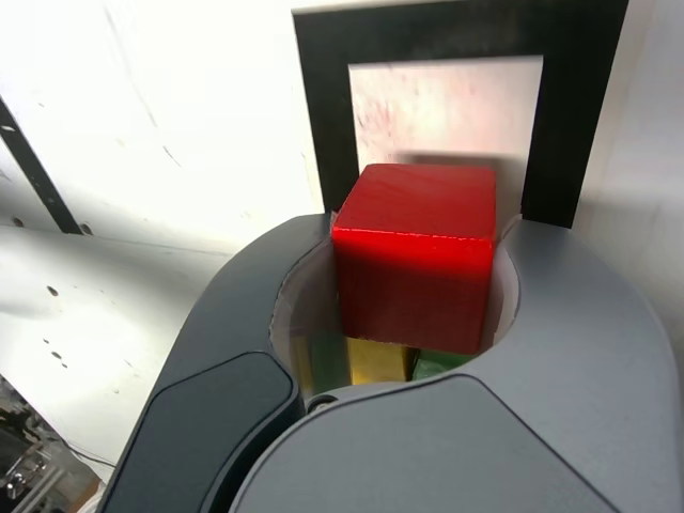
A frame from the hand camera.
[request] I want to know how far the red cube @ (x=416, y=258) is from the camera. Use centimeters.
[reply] 10.2 cm
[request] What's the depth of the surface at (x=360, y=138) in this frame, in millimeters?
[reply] 158 mm
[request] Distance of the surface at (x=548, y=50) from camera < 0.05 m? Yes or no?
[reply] no
